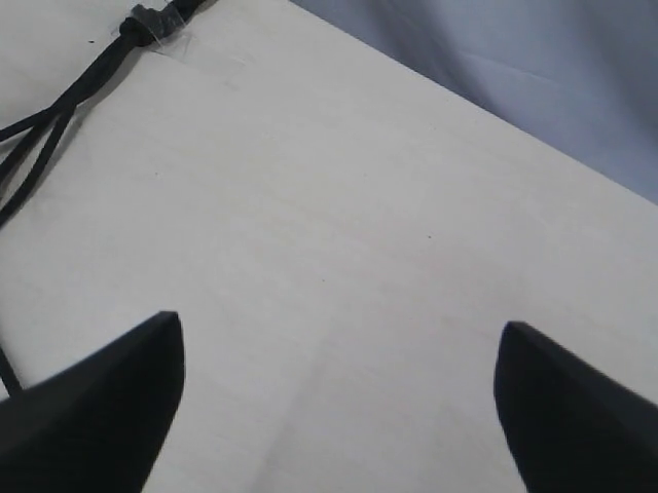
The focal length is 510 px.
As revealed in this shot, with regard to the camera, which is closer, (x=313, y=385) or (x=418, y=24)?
(x=313, y=385)

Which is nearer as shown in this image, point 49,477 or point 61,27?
point 49,477

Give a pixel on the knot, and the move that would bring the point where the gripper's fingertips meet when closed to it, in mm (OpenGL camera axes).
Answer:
[155,25], offset (-133, 187, -270)

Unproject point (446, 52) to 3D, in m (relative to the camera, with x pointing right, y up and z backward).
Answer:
(0.162, 0.236, -0.696)

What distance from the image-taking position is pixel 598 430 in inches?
3.11

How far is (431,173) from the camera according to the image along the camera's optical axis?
0.414m

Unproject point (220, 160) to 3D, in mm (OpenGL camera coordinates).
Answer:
(-79, 47, -371)

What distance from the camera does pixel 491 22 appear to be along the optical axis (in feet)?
2.169

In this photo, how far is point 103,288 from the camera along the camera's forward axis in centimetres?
31.0

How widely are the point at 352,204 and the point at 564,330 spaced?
0.182 metres

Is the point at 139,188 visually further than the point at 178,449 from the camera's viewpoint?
Yes

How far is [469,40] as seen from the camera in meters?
0.682

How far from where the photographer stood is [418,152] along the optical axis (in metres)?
0.420

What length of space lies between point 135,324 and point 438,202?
0.780ft

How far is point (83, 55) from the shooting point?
382 mm

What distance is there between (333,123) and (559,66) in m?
0.405

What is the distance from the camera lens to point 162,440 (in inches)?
4.34

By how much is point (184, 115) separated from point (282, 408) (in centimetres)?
22.2
